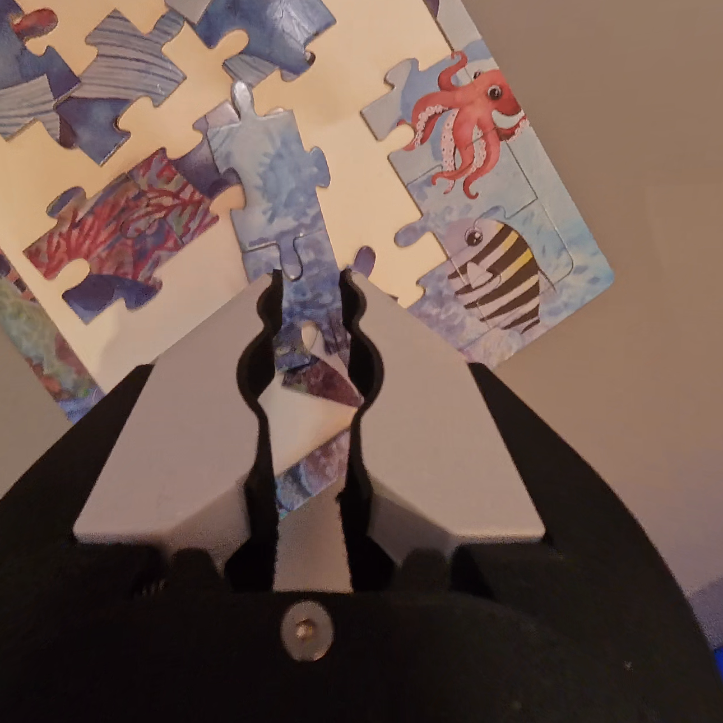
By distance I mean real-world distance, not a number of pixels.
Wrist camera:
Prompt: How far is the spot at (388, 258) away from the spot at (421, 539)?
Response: About 5.1in

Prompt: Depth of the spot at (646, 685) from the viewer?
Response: About 2.2in

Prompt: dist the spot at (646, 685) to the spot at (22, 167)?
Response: About 8.0in

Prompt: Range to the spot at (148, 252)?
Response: About 6.2in

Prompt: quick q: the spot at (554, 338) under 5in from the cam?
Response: No

